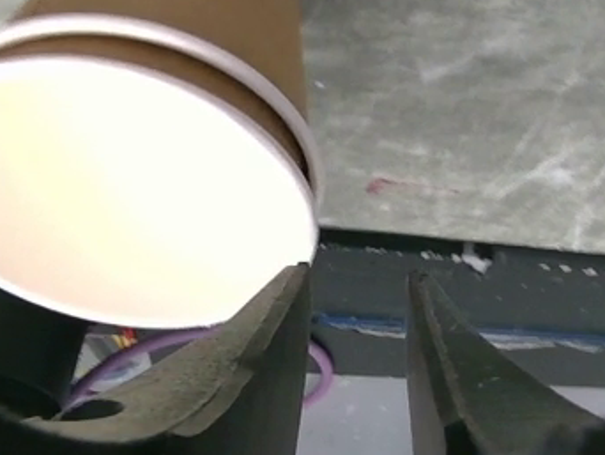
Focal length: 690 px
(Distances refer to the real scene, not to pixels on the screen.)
Measured point to point, the point at (305, 326) and the point at (347, 397) are thirty-two centimetres apart.
Measured point to point, the point at (558, 223) and the point at (356, 7) are fifteen centimetres apart.
Measured point to point, the point at (597, 80) and the point at (282, 183) are sixteen centimetres apart.
Looking through the camera, the point at (356, 7) is about twenty-three centimetres away.
As far as I can tell, the point at (482, 186) is thirty centimetres from the camera.
In camera coordinates, the point at (558, 223) has a depth of thirty-one centimetres.
The point at (305, 326) lies at roughly fourteen centimetres from the camera.
